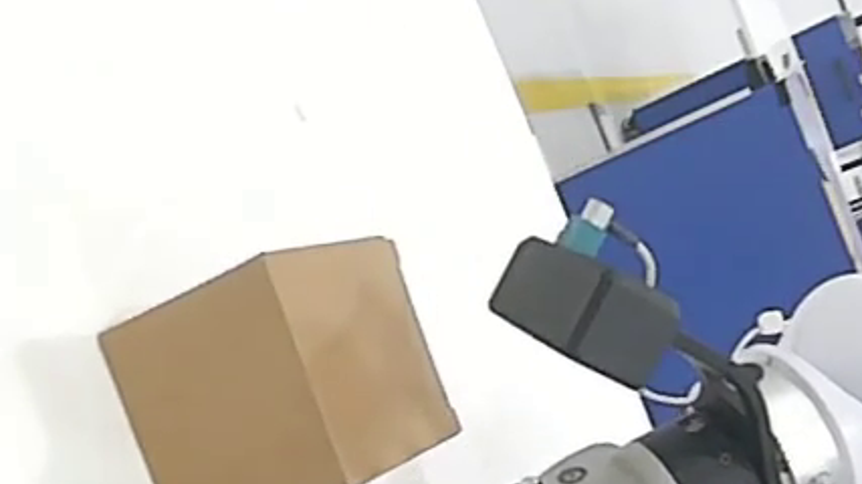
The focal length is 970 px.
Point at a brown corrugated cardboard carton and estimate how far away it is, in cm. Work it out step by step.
Location: (277, 384)
Opposite edges: (136, 433), (421, 331)
Span in pixels = sqrt((421 - 136)**2 + (433 - 331)**2) = 303 px
True span ~ 10.9 cm
Distance from the camera = focal length * true span / span in pixels = 970 * 10.9 / 303 = 34.9 cm
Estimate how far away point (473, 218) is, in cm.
63.0
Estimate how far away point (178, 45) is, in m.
0.43
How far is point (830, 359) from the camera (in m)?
0.38
